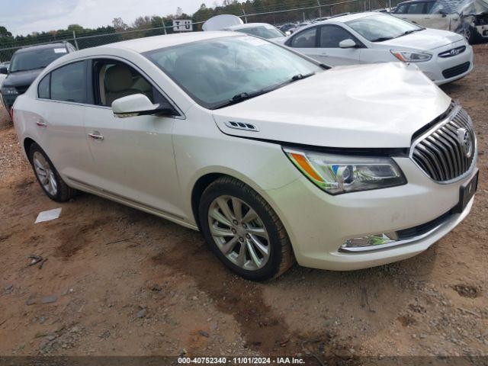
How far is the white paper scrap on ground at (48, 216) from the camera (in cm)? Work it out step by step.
Opposite edges: (36, 218), (61, 212)
Real span ≈ 28.4 cm
Apparent span = √((61 - 36)² + (218 - 212)²) = 26 px
Focal length ≈ 420 px
Depth = focal length × real span / apparent span = 420 × 28.4 / 26 = 458.8 cm
